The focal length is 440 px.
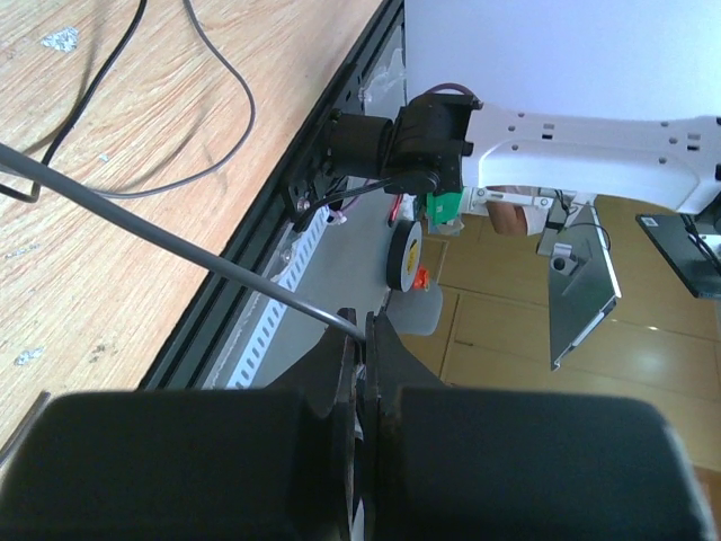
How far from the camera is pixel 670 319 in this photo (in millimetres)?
3567

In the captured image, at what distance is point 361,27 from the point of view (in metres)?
0.500

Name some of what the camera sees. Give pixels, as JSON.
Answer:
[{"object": "grey strand", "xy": [180, 240]}]

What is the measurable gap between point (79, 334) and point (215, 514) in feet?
0.779

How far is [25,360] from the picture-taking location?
0.199m

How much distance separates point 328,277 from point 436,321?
109.1 cm

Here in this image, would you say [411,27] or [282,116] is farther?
[411,27]

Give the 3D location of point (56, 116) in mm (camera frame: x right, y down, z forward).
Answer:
(-133, -68, 191)

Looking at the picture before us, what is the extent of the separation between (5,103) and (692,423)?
13.630 feet

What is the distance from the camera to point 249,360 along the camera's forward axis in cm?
39.7

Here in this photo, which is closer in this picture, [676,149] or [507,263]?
[676,149]

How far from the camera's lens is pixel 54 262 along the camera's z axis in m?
0.203

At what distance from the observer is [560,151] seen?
361 mm

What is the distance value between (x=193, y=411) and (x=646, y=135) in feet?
1.351

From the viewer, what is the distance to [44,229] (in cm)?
19.6

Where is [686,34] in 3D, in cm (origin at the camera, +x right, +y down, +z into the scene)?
(41.8, -30.5, 56.2)

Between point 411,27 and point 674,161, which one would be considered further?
point 411,27

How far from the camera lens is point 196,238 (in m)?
0.300
